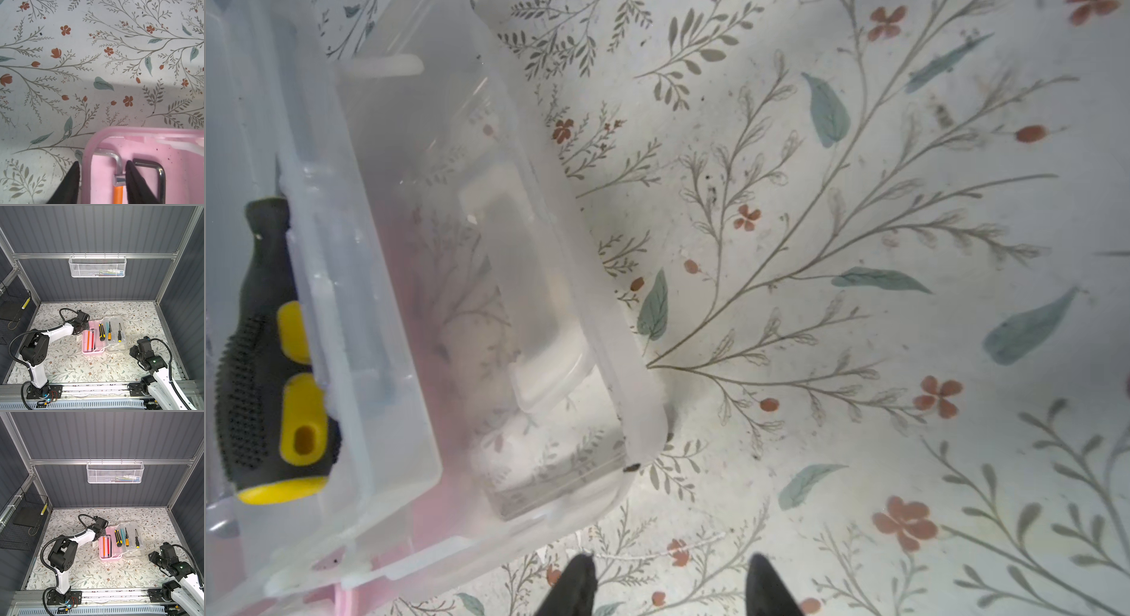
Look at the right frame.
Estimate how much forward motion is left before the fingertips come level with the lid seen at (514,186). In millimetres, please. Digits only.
205
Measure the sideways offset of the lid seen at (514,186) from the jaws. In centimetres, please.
left by 9.2
